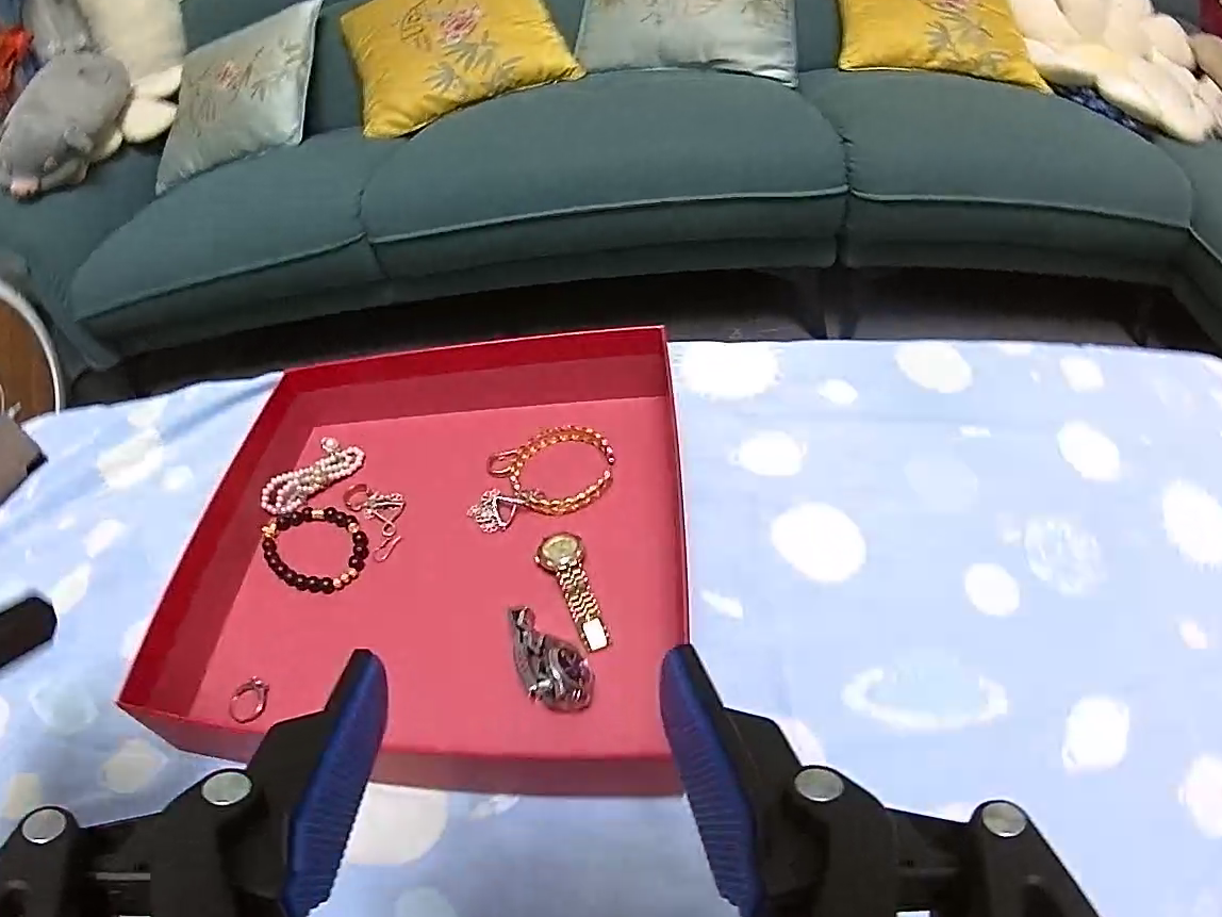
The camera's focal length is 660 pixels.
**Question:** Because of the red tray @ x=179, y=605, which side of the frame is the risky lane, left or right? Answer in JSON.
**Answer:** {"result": "left"}

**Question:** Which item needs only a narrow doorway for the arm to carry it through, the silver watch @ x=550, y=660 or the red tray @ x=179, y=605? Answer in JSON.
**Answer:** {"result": "the silver watch"}

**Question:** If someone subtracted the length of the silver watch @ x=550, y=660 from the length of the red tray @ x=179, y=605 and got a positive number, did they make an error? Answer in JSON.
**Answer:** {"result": "no"}

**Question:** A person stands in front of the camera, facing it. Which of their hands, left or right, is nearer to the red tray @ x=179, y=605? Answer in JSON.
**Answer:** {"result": "right"}

